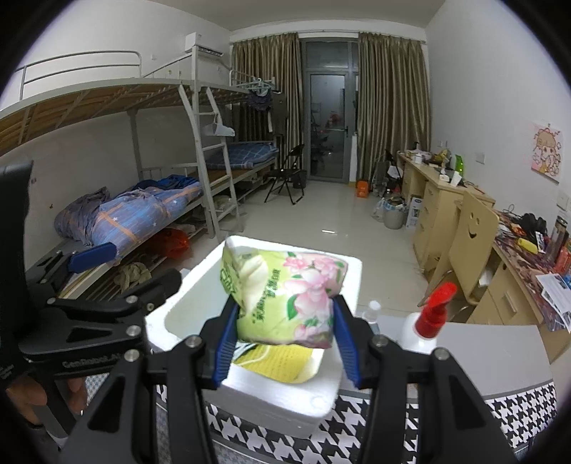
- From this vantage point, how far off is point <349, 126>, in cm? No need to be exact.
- 313 cm.
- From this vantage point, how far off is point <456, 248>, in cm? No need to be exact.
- 91 cm.
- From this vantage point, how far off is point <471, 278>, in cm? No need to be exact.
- 73 cm.
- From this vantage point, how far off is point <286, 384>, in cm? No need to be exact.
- 12 cm.
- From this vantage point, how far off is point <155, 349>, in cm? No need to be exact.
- 15 cm.
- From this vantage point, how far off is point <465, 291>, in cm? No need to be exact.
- 77 cm.
